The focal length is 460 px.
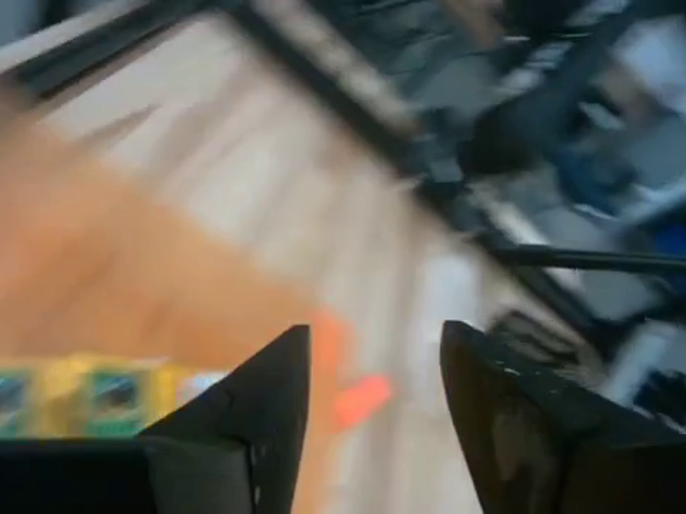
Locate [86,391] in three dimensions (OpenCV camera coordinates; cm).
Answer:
(-12.2, 6.4, 21.7)

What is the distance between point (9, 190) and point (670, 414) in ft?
3.254

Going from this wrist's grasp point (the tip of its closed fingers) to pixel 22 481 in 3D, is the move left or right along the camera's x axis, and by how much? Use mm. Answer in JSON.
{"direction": "left", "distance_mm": 34}

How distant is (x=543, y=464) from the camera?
64 millimetres

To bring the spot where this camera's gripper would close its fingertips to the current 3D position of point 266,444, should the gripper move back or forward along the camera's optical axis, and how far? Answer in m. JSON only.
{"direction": "back", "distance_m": 0.045}

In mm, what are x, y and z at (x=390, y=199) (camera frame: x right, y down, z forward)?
(58, -71, 569)

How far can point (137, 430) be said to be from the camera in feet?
0.720

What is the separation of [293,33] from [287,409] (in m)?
0.601

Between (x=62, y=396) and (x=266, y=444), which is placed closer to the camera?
(x=266, y=444)

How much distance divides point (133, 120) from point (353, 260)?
0.749 feet

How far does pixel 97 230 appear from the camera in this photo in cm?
28.8

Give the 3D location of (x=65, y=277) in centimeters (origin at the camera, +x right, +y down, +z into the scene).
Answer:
(-16.3, 1.2, 26.7)

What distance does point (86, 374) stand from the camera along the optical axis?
221 millimetres

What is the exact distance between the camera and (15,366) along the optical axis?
228 millimetres

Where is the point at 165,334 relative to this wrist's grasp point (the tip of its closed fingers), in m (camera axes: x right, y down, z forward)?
(-0.122, 0.029, 0.181)

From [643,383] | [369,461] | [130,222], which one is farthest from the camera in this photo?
[643,383]

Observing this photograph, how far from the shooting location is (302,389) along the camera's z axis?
0.293ft

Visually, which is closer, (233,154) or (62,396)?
(62,396)

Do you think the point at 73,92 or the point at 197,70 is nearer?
the point at 73,92

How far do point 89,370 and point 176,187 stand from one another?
0.567 ft

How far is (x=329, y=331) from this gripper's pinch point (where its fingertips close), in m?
0.206

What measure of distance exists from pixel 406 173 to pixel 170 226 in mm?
356

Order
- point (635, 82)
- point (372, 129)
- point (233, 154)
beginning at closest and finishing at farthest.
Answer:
point (233, 154), point (372, 129), point (635, 82)

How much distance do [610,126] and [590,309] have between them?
2.852m

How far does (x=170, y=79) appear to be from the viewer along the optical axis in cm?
41.9

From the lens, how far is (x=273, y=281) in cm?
36.9

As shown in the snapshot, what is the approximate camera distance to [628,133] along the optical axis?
10.174ft
